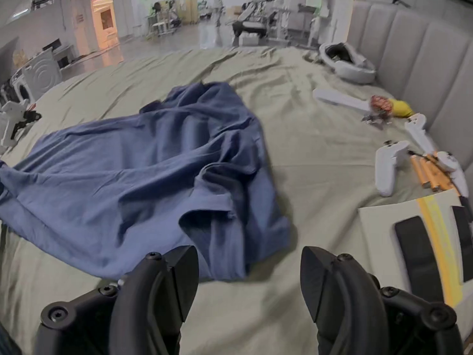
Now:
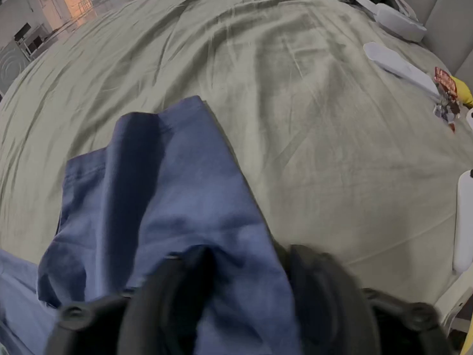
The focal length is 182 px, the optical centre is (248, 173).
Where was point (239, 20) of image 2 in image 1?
[244, 79]
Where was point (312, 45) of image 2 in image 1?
[280, 92]
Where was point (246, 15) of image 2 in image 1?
[248, 76]
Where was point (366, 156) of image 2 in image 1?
[296, 132]
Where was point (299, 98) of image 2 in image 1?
[267, 113]
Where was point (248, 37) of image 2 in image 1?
[248, 88]
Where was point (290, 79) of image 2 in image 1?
[265, 106]
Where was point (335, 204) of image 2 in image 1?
[278, 144]
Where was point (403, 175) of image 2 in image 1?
[319, 140]
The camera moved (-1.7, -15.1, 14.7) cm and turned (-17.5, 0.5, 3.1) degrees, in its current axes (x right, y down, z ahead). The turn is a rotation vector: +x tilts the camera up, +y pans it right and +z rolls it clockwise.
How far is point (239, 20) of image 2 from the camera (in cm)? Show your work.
In image 1: (244, 79)
Lens distortion: too large to triangulate
Depth ≈ 19.6 cm
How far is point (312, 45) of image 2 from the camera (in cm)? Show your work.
In image 1: (280, 92)
Lens distortion: too large to triangulate
Depth ≈ 17.5 cm
